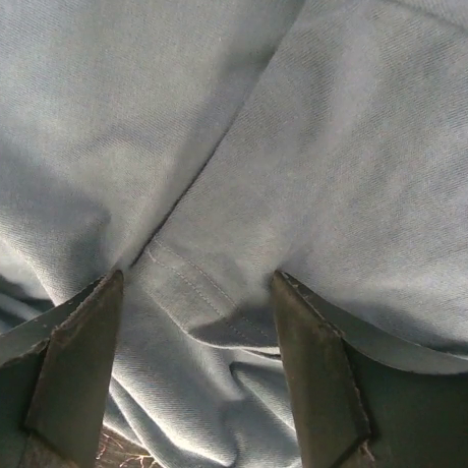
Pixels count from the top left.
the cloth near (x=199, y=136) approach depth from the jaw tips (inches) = 1
